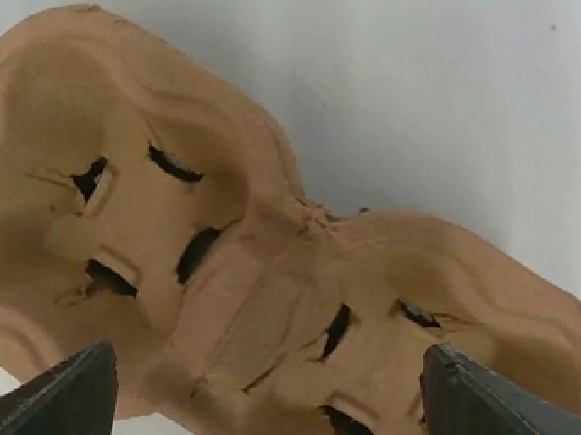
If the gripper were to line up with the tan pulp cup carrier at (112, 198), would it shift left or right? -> Left
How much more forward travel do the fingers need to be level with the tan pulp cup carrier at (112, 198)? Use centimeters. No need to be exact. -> 9 cm
